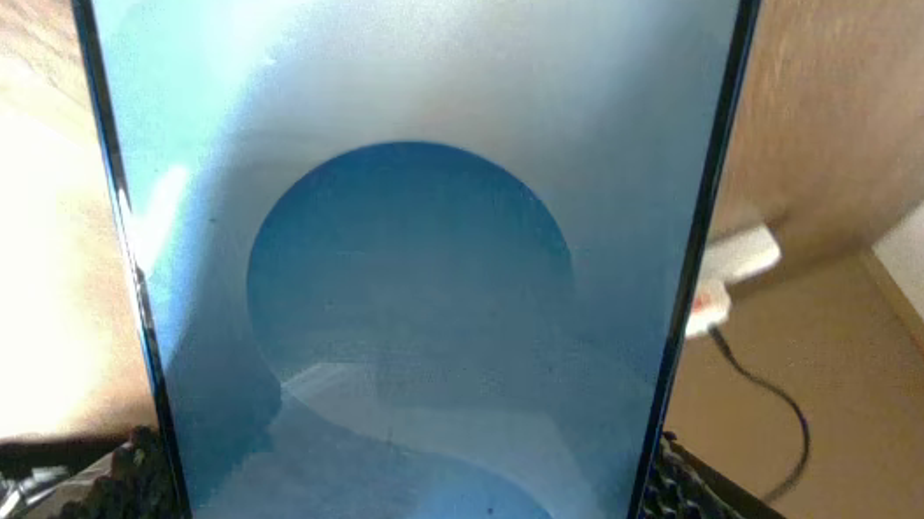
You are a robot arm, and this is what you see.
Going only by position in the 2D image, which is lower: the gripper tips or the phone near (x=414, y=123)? the gripper tips
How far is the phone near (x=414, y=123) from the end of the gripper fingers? 0.058 m
